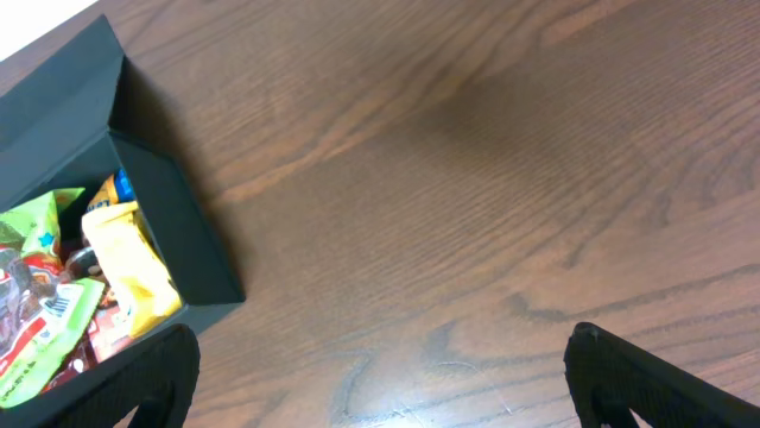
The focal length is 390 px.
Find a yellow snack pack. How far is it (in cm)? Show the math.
Location: (133, 266)
Opposite edges: (107, 277), (156, 255)
Span in the image = √((156 − 107)² + (277 − 255)²) = 54 px
Actual span ≈ 4.4 cm
Depth = focal length × actual span / span in the image = 390 × 4.4 / 54 = 31.8 cm
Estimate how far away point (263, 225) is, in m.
0.372
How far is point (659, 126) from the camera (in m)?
0.304
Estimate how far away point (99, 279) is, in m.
0.318
